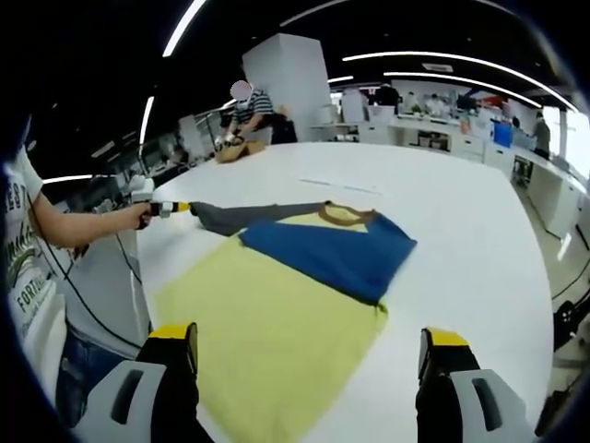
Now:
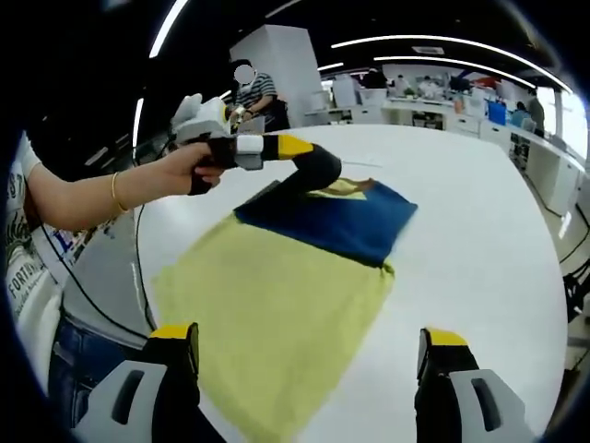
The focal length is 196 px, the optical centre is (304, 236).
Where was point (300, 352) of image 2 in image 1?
[295, 380]
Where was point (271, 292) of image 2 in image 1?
[270, 321]
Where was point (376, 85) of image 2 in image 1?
[385, 102]
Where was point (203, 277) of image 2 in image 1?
[204, 298]
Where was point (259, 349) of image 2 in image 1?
[257, 374]
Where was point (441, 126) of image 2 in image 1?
[445, 146]
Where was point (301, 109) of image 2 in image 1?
[308, 122]
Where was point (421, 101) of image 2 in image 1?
[428, 118]
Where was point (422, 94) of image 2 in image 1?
[429, 111]
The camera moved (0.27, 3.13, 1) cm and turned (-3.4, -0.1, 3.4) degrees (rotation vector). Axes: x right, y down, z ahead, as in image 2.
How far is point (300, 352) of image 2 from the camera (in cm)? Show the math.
In image 1: (295, 380)
Lens distortion: too large to triangulate
Depth ≈ 16.7 cm
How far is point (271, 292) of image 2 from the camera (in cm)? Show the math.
In image 1: (270, 321)
Lens distortion: too large to triangulate
Depth ≈ 23.4 cm
